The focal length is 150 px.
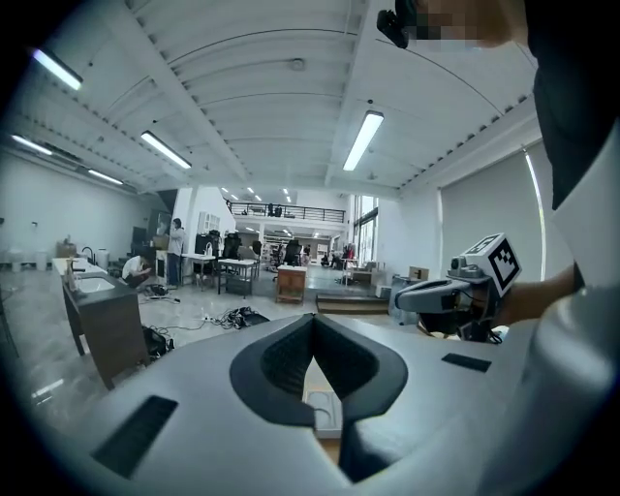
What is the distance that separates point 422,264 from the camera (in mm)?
2615

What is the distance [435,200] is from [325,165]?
7.713 feet

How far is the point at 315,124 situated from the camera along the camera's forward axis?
1.742m

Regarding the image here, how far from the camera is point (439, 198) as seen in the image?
2.259m

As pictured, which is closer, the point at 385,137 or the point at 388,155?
the point at 385,137

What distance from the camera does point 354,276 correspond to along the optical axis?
14.661ft

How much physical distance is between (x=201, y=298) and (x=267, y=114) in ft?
11.351

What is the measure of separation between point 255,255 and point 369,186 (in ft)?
11.458

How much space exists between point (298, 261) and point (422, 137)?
12.157 ft

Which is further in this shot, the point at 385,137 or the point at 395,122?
the point at 385,137

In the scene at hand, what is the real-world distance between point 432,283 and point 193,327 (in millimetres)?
2495

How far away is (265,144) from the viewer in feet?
7.336

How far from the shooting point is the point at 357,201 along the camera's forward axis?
17.152 feet

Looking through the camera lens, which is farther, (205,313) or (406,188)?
(406,188)

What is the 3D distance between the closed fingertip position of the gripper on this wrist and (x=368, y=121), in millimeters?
1889

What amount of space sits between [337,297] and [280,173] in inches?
125.70

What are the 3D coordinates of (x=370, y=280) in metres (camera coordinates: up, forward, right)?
(-1.174, 4.402, 1.901)

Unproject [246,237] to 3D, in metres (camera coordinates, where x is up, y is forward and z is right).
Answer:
(0.231, 5.459, -2.517)

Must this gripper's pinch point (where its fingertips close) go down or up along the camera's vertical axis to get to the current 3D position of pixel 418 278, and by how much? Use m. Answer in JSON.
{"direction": "down", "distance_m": 0.653}

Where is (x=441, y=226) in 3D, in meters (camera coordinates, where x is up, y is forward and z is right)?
(0.332, 2.227, 2.470)

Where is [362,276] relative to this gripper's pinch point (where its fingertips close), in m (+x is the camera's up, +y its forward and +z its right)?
(-0.985, 4.299, 1.628)

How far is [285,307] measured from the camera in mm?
2870

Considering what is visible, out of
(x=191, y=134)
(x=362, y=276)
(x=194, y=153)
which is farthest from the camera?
(x=362, y=276)

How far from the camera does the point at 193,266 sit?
3.313 metres

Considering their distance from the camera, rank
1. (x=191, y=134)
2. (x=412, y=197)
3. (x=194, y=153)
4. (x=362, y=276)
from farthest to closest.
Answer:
(x=362, y=276) > (x=412, y=197) > (x=194, y=153) > (x=191, y=134)

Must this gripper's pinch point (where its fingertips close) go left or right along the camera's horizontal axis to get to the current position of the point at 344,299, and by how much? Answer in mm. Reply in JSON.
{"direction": "right", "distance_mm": 724}

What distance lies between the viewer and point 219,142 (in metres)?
1.922
